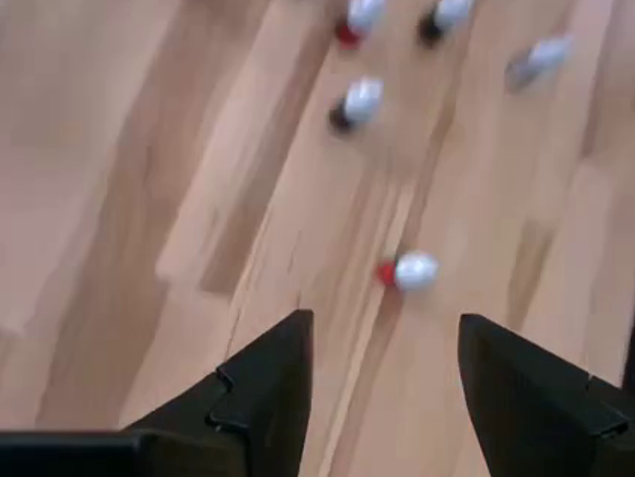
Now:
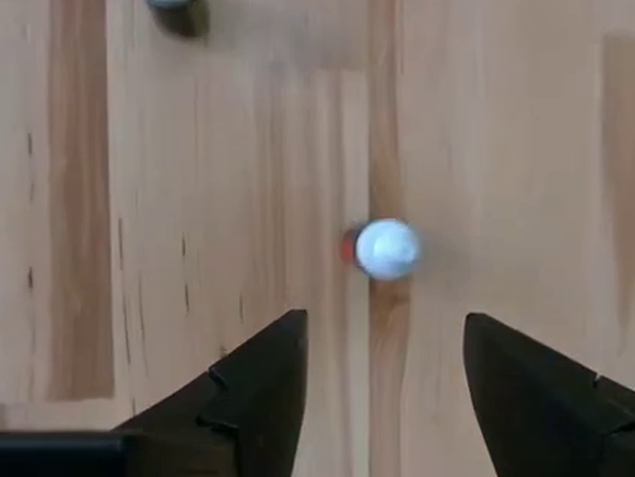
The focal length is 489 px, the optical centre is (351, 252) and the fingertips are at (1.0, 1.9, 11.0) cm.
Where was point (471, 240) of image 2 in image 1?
[440, 289]
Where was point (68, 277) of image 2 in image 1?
[235, 225]
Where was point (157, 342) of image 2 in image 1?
[265, 283]
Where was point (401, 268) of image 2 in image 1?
[420, 281]
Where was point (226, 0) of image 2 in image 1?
[366, 127]
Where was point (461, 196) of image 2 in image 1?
[442, 262]
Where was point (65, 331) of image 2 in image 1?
[223, 250]
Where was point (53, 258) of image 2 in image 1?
[231, 211]
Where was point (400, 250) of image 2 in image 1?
[424, 269]
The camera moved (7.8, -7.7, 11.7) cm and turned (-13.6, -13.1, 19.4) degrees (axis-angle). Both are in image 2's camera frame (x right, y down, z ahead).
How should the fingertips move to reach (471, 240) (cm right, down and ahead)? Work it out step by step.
In image 1: (440, 289)
Lens distortion: small
Without the rotation = (440, 289) rotated by (13.6, 13.1, -19.4) degrees = (551, 117)
Shift in y = 117 - 240 = -123 px
Pixels from centre = 117 - 252 = -135 px
Depth = (focal length × move down - pixels from centre × move ahead) / shift = (489 × (-7.7) - (-135) × 11.7) / (-123) = (-3765.3 - (-1579.5)) / (-123) = -2185.8 / (-123) = 17.8 cm
Right of the camera = (x - centre x) × depth / focal length = (471 - 351) × 17.8 / 489 = 4.4 cm
Down from the camera = (y - centre y) × depth / focal length = (240 - 252) × 17.8 / 489 = -0.4 cm
From the fingertips = (right, down, depth) - fingertips = (4.4, -0.4, 17.8) - (1.0, 1.9, 11.0) = (3.4, -2.3, 6.8) cm
Would the fingertips close on that exact spot? no
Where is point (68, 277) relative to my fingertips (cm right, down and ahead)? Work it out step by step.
In image 1: (235, 225)
Lens distortion: small
Without the rotation = (235, 225) rotated by (13.6, 13.1, -19.4) degrees = (323, 131)
Shift in x = 323 - 68 = 255 px
Pixels from centre = 323 - 351 = -28 px
Depth = (focal length × move right - pixels from centre × move ahead) / shift = (489 × 7.8 - (-28) × 11.7) / 255 = (3814.2 - (-327.6)) / 255 = 4141.8 / 255 = 16.2 cm
Right of the camera = (x - centre x) × depth / focal length = (68 - 351) × 16.2 / 489 = -9.4 cm
Down from the camera = (y - centre y) × depth / focal length = (277 - 252) × 16.2 / 489 = 0.8 cm
From the fingertips = (right, down, depth) - fingertips = (-9.4, 0.8, 16.2) - (1.0, 1.9, 11.0) = (-10.4, -1.1, 5.2) cm
Would the fingertips close on that exact spot? no
